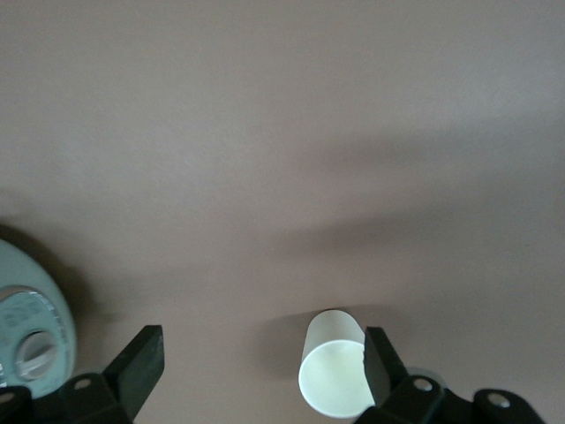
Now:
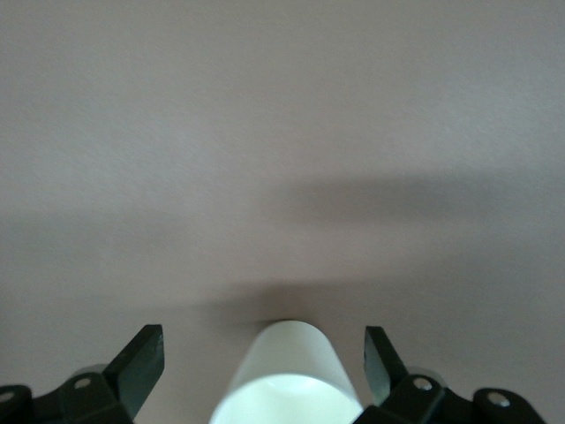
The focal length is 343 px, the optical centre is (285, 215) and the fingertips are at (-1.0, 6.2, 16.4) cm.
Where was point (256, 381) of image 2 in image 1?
[313, 350]
